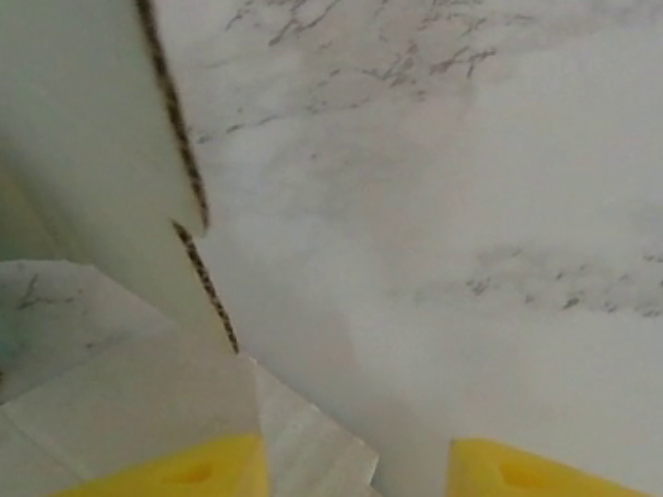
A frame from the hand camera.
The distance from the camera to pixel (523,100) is 12.9 centimetres.
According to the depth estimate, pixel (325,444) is 10.1 centimetres from the camera.
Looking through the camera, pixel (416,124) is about 12.4 centimetres away.
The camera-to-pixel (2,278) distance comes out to 10.4 centimetres.
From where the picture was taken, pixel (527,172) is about 12.3 centimetres away.
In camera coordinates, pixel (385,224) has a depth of 11.5 centimetres.
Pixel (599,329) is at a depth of 11.3 centimetres.
